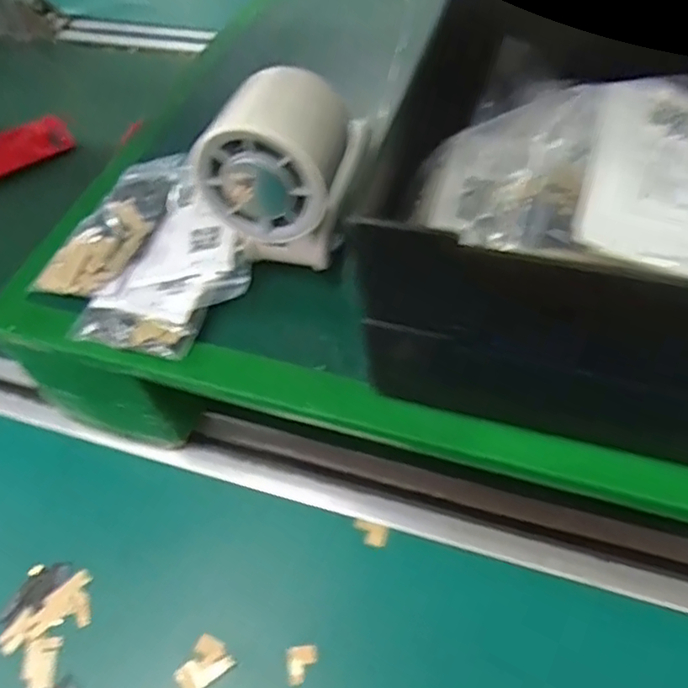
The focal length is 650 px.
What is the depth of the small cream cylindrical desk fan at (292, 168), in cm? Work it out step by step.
Edges: (314, 72), (249, 258)
True span ≈ 9.5 cm
Span in pixels = √((314 − 249)² + (258 − 72)²) = 197 px
Distance = focal length × true span / span in pixels = 650 × 9.5 / 197 = 31.3 cm
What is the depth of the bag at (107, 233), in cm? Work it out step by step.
Edges: (177, 153), (61, 295)
True span ≈ 10.4 cm
Span in pixels = √((177 − 61)² + (295 − 153)²) = 183 px
Distance = focal length × true span / span in pixels = 650 × 10.4 / 183 = 36.9 cm
